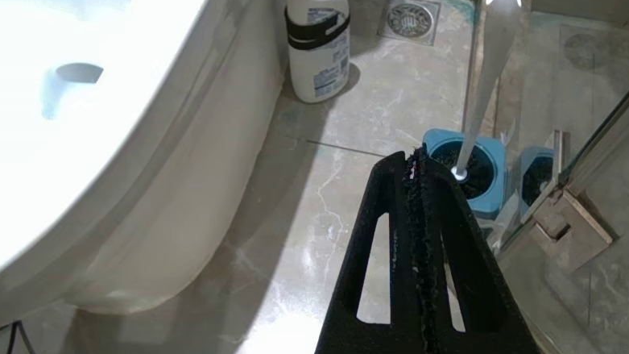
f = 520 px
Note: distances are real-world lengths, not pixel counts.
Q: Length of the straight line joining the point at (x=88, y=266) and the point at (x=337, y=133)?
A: 44.4 cm
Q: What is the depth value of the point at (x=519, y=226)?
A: 47.6 cm
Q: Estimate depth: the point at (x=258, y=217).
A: 72.9 cm
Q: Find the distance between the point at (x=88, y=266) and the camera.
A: 42.2 cm
